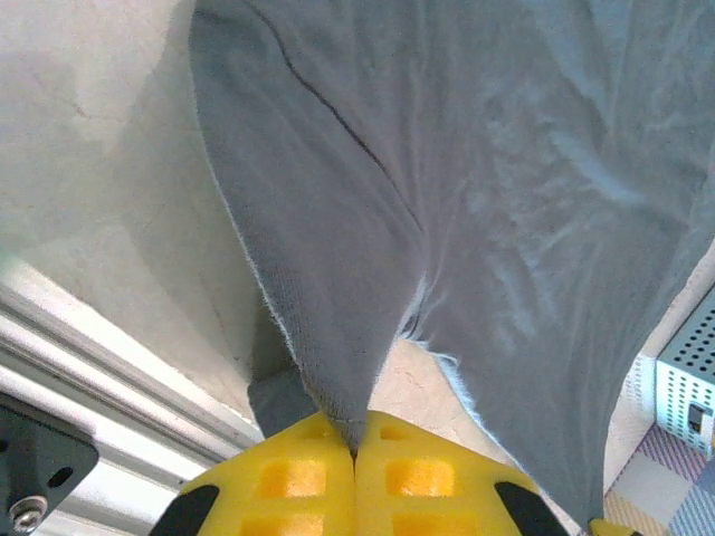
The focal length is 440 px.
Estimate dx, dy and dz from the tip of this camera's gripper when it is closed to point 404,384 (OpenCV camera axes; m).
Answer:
(0.039, 0.049, 0.229)

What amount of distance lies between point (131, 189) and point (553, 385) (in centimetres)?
39.7

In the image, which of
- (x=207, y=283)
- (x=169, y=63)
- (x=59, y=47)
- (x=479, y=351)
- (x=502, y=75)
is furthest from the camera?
(x=479, y=351)

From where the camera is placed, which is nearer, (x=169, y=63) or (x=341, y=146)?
(x=169, y=63)

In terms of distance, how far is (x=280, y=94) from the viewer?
0.651 ft

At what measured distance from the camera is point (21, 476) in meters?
0.187

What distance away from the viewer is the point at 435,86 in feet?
0.820

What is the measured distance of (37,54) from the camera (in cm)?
15.0

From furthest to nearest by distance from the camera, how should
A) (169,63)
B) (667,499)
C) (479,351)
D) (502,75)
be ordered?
(667,499), (479,351), (502,75), (169,63)

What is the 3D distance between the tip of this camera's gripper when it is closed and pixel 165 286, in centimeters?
13.9

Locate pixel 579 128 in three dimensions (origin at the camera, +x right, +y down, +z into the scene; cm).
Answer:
(17.7, -10.9, 33.7)

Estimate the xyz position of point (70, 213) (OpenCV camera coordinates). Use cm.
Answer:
(-10.9, -2.2, 17.0)

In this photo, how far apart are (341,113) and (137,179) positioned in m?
0.100

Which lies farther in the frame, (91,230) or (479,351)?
(479,351)

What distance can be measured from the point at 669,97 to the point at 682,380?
42.2 centimetres

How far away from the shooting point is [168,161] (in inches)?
7.23

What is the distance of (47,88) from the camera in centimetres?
15.4

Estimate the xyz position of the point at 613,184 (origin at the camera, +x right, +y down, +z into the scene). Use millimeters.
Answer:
(234, -75, 387)

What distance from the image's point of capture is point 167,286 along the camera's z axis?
0.656 feet

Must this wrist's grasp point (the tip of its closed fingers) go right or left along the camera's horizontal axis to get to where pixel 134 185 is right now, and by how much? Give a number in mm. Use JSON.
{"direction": "left", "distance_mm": 90}

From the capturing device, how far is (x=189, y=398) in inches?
8.83

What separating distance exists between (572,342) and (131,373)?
383 millimetres

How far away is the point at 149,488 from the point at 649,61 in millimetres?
487

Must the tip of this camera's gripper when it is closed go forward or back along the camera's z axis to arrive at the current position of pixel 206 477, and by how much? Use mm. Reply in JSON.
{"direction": "back", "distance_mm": 29}

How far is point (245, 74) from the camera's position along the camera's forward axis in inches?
7.37

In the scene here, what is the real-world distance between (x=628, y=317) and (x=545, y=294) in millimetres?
179

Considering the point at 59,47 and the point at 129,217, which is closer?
the point at 59,47
